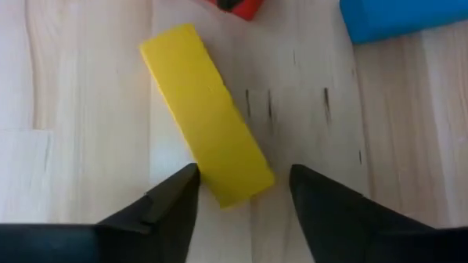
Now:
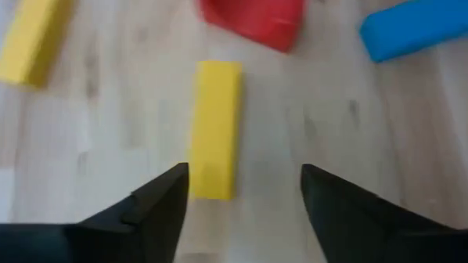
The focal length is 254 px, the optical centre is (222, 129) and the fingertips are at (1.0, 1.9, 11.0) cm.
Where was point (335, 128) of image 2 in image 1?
[304, 118]
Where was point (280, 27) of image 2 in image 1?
out of view
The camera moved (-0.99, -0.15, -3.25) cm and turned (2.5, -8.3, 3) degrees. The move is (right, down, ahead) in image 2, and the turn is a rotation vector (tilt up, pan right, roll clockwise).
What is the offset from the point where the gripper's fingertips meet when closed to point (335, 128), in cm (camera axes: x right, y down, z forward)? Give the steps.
Same point in image 1: (304, 118)
Lens distortion: small
Without the rotation = (304, 118) rotated by (-2.5, 8.3, -3) degrees = (346, 123)
Disparity in x = 346 - 335 = 11 px
Pixels from centre = 346 - 222 = 124 px
Depth = (focal length × move right - pixels from centre × move ahead) / disparity = (254 × (-0.99) - 124 × (-3.25)) / 11 = (-251.46 - (-403)) / 11 = 151.54 / 11 = 13.8 cm
Right of the camera = (x - centre x) × depth / focal length = (335 - 222) × 13.8 / 254 = 6.1 cm
Down from the camera = (y - centre y) × depth / focal length = (128 - 129) × 13.8 / 254 = -0.1 cm
From the fingertips = (right, down, depth) - fingertips = (6.1, -0.1, 13.8) - (1.0, 1.9, 11.0) = (5.1, -2.0, 2.8) cm
Would closing now pinch that exact spot? no
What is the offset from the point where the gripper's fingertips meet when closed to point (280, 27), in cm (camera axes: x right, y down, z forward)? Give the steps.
Same point in image 1: out of view, so can't triangulate
Estimated depth ≈ 13.6 cm
Right of the camera = (x - centre x) × depth / focal length = (280 - 222) × 13.6 / 254 = 3.1 cm
Down from the camera = (y - centre y) × depth / focal length = (27 - 129) × 13.6 / 254 = -5.5 cm
From the fingertips = (right, down, depth) - fingertips = (3.1, -5.5, 13.6) - (1.0, 1.9, 11.0) = (2.1, -7.4, 2.6) cm
Would closing now pinch that exact spot? no
